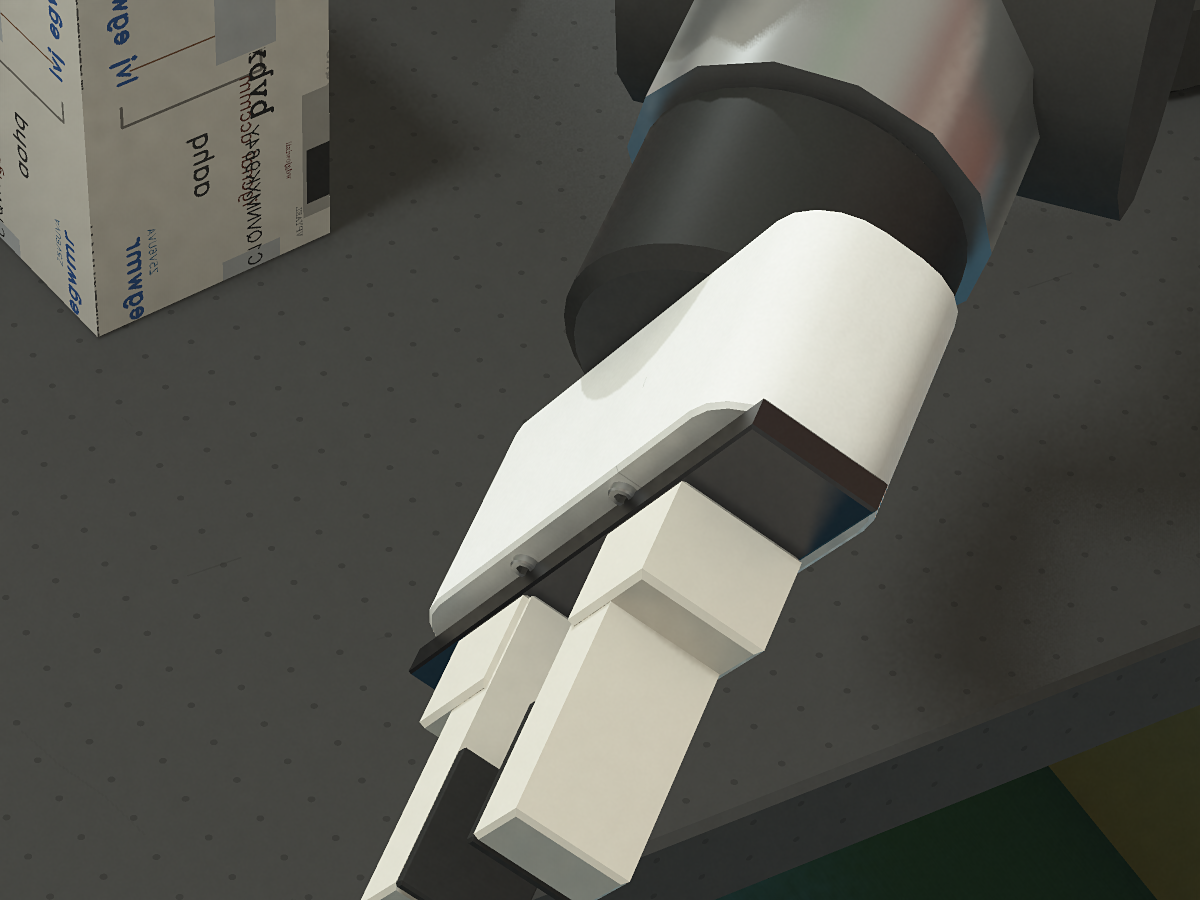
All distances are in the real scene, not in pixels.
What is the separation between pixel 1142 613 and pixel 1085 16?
10.19 inches

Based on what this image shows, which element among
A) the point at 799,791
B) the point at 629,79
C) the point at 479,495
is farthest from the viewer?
the point at 479,495

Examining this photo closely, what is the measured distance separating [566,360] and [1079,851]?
993 millimetres

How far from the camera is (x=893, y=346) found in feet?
1.859

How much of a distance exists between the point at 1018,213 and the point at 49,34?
0.264m

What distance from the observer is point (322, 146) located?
0.926m

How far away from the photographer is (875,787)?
0.835 m

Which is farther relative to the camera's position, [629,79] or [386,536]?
[386,536]

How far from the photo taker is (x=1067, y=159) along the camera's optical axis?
2.151 feet

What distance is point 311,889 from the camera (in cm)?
79.3

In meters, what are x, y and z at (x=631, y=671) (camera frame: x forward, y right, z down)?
(0.557, 0.005, 0.034)

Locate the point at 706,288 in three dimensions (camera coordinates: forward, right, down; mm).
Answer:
(596, 17, -26)

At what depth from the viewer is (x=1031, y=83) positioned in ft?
2.112

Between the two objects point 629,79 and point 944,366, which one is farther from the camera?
point 944,366

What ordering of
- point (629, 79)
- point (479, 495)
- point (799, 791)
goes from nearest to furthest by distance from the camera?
point (629, 79) → point (799, 791) → point (479, 495)

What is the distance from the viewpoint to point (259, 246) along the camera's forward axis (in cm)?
93.3

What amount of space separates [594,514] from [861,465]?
0.054m

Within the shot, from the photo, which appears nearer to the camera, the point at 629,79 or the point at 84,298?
the point at 629,79

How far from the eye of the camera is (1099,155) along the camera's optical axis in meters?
0.652

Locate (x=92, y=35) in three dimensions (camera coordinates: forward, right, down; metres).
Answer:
(0.853, -0.118, -0.096)

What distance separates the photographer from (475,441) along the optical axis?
0.896 m

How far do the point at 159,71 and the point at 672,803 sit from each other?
215 mm

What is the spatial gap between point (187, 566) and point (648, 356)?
282 mm
